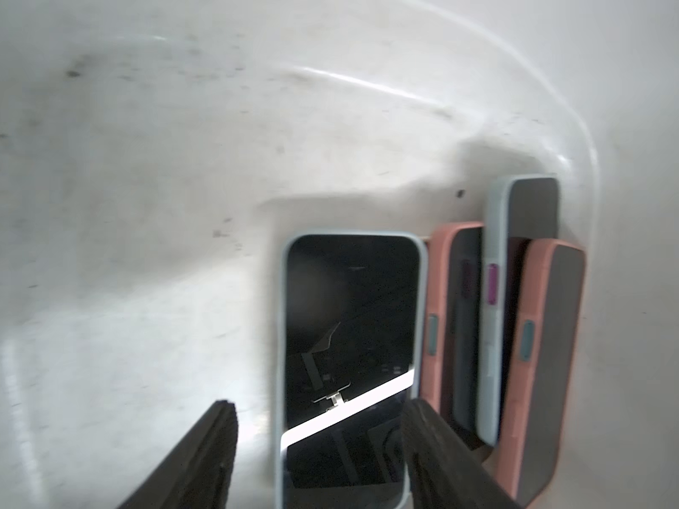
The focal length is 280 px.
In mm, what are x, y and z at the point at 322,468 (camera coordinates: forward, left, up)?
(146, 10, -102)

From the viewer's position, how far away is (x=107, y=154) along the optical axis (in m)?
0.114

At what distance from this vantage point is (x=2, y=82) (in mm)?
99

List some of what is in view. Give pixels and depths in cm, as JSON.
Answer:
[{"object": "light-blue case", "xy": [349, 317], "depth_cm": 13.8}]

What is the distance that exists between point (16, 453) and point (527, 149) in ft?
0.982

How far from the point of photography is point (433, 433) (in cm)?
7.7

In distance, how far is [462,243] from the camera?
0.149 metres

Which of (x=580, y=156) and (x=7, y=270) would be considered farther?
(x=580, y=156)

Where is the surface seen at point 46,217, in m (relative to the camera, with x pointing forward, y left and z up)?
(0.110, 0.123, 0.015)

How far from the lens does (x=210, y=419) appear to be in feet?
0.263

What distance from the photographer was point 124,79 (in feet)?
0.368

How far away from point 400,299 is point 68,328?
0.498 ft

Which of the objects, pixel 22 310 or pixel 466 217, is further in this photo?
pixel 466 217

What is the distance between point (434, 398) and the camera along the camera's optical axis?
152 millimetres

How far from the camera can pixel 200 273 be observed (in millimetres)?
133

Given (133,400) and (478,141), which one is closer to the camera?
(133,400)

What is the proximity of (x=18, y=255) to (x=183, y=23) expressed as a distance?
113mm

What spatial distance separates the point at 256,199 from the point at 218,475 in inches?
4.01
